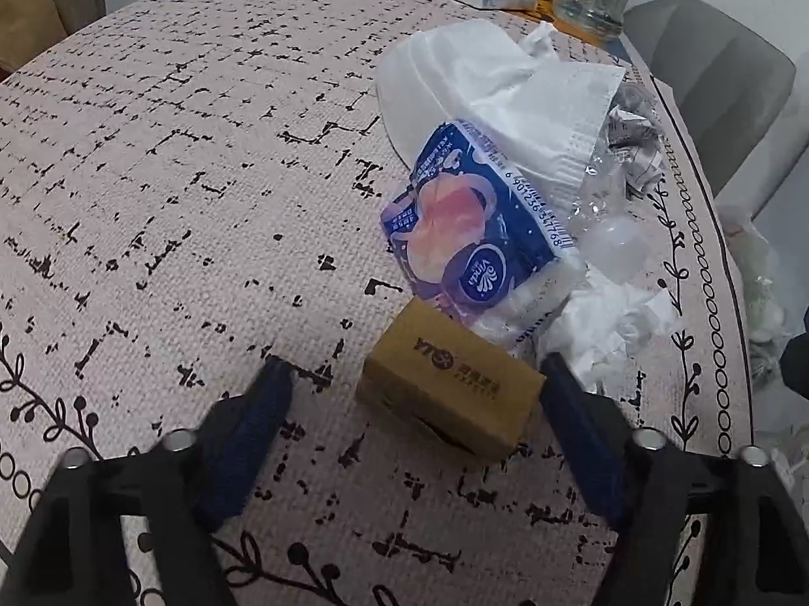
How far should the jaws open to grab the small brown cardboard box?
2.9 cm
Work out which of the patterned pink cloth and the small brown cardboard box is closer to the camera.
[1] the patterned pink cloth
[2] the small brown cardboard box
[2]
